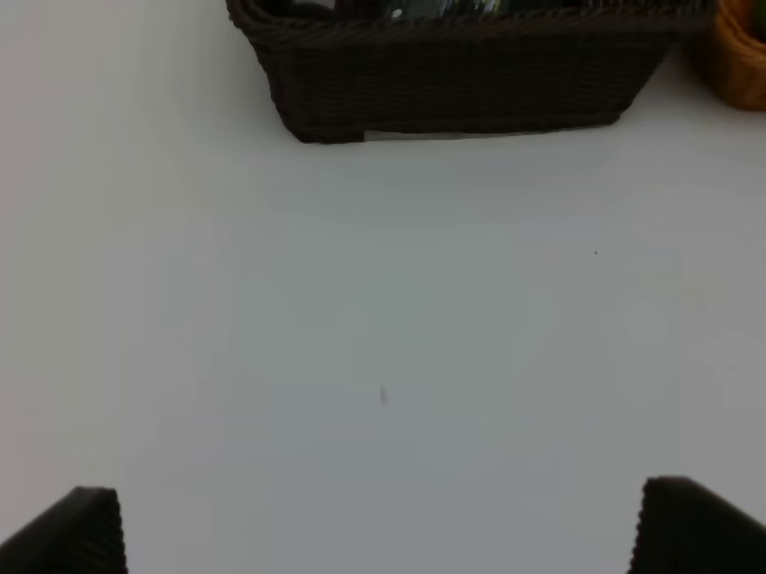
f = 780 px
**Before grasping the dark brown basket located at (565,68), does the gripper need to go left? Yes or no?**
no

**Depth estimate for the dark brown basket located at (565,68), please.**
about 50.1 cm

